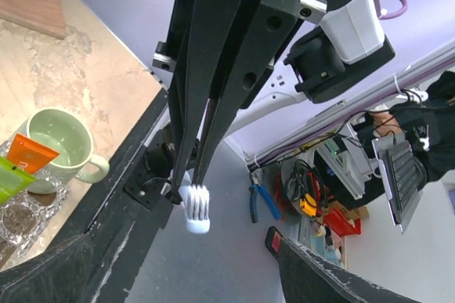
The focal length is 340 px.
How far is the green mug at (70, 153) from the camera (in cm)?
48.9
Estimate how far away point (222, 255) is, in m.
0.75
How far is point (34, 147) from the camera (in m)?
0.36
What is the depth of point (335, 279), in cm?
9.2
